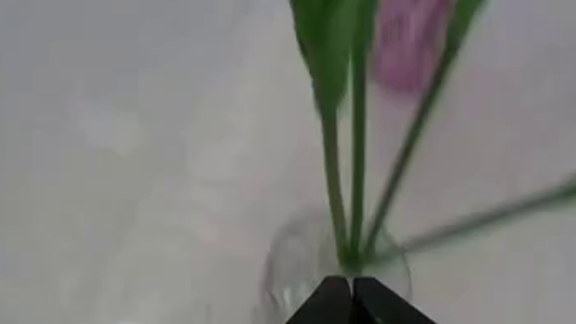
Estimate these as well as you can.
**Question:** From the camera, how far is point (247, 124)? Answer in cm. Reply in plain English.
**Answer:** Point (247, 124) sits 34.2 cm from the camera.

**Question:** Along the optical axis, what's the offset from point (147, 323) to point (78, 56)? Answer in cm. Reply in plain English.
**Answer:** The depth of point (78, 56) exceeds that of point (147, 323) by 7.9 cm.

**Question:** the camera and point (451, 193) less than 20 cm apart? Yes or no?
**Answer:** No

**Question:** From the camera's point of view, is point (547, 222) or point (178, 285) farther away? Reply in plain English.
**Answer:** Of point (178, 285) and point (547, 222), the more remote from the camera is point (547, 222).

**Question:** does point (443, 263) exceed 10 cm in distance from the camera
Yes or no?
**Answer:** Yes

**Question:** Please compute the straight-line distance between point (147, 323) and point (443, 263). Answer in cm. Reply in plain English.
**Answer:** The distance of point (147, 323) from point (443, 263) is about 17.4 cm.

**Question:** Find the distance between point (178, 285) and point (547, 222). Answer in cm. Reply in plain English.
**Answer:** Going straight from point (178, 285) to point (547, 222) covers 24.1 cm.

**Question:** Measure point (247, 124) to point (78, 56), straight line. Answer in cm. Reply in plain English.
**Answer:** As the crow flies, point (247, 124) to point (78, 56) is 11.5 cm.

